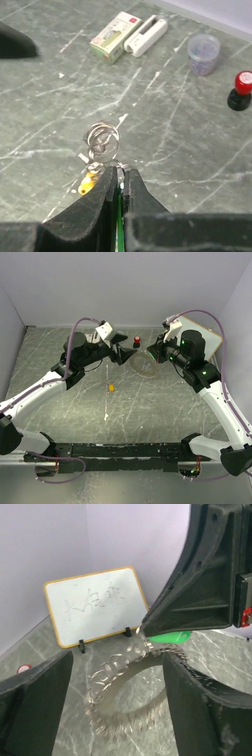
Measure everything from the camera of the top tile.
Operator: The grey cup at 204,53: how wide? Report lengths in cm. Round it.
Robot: 6 centimeters
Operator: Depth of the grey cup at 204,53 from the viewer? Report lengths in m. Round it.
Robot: 0.53 meters
